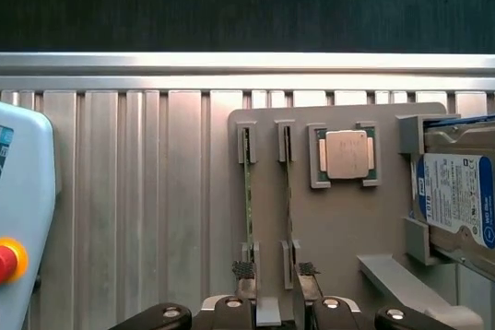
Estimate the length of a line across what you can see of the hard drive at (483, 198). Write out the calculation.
Real size ~ 10.2 cm
Opposite edges: (483, 120), (483, 275)
Size in the image = 275 - 120 = 155 px
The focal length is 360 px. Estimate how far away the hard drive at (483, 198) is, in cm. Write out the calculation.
Distance from the camera = focal length * real size / size in the image = 360 * 10.2 / 155 = 23.7 cm
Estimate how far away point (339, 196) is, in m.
0.339
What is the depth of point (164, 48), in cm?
120.4
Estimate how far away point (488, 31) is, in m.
1.267
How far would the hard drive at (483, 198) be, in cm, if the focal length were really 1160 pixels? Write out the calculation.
Distance from the camera = focal length * real size / size in the image = 1160 * 10.2 / 155 = 76.3 cm
